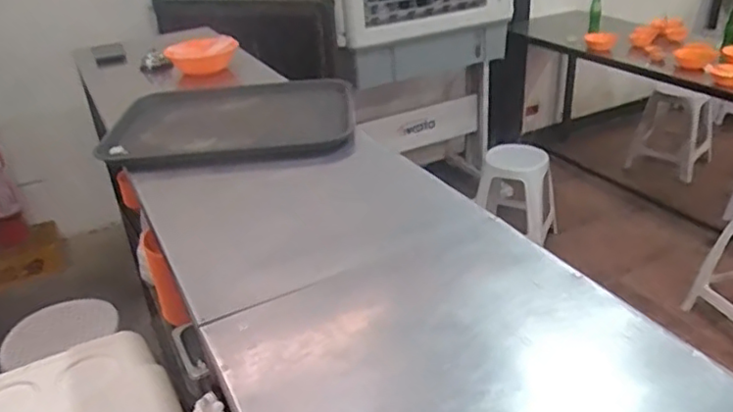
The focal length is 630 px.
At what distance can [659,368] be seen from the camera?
580mm

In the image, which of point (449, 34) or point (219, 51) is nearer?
point (219, 51)

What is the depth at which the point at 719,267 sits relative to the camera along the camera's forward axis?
258.5 centimetres

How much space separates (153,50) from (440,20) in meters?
1.436

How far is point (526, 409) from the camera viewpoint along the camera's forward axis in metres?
0.545

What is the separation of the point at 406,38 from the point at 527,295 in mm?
2194

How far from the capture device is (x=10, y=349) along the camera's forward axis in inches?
60.89

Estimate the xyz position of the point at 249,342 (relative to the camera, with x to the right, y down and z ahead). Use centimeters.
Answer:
(-12.4, 14.4, 66.4)

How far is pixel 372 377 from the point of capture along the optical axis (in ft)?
1.982

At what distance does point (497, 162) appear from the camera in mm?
2858

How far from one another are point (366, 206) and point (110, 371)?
0.449 metres

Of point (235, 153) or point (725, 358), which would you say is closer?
point (235, 153)

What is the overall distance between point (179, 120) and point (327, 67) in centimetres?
154.5

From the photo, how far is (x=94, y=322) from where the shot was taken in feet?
5.511

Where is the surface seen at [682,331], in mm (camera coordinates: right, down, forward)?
(1232, 487, 2450)

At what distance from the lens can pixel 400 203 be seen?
3.024ft

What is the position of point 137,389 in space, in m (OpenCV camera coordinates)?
(-0.324, 0.260, 0.889)

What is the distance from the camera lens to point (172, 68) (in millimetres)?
1610

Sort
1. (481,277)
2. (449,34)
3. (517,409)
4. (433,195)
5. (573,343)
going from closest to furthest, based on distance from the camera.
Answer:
(517,409)
(573,343)
(481,277)
(433,195)
(449,34)

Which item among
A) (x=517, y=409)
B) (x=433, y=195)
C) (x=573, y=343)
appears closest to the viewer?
(x=517, y=409)

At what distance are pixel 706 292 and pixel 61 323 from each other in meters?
2.319

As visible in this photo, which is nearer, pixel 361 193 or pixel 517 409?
pixel 517 409

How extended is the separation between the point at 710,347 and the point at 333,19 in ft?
6.374
